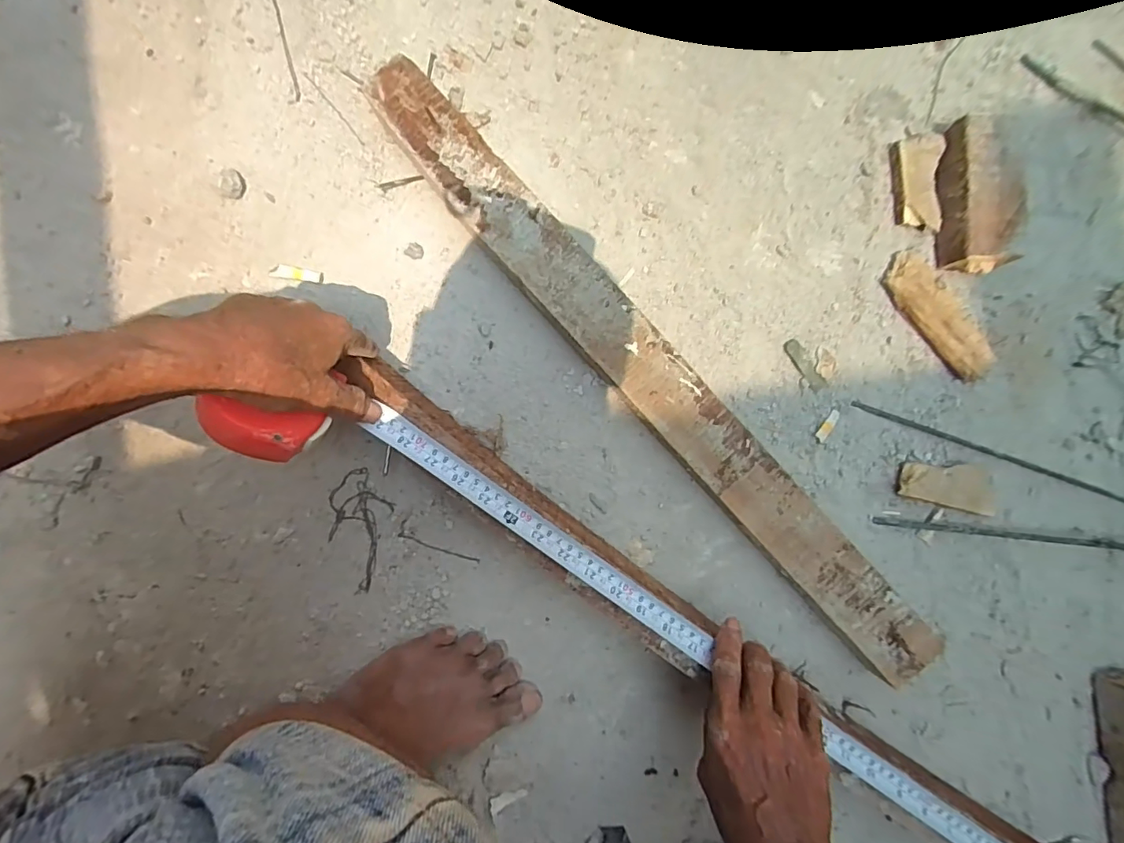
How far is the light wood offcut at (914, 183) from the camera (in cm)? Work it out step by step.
Endpoints: (926, 133), (922, 230)
True size ≈ 9.5 cm
Size in pixels = √((926 - 922)² + (230 - 133)²) = 97 px
Focal length ≈ 500 px
Depth = focal length × true size / size in pixels = 500 × 9.5 / 97 = 49.0 cm
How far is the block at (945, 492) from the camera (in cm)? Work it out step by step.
Endpoints: (897, 472), (994, 494)
True size ≈ 9.5 cm
Size in pixels = √((994 - 897)² + (494 - 472)²) = 99 px
Depth = focal length × true size / size in pixels = 500 × 9.5 / 99 = 48.0 cm
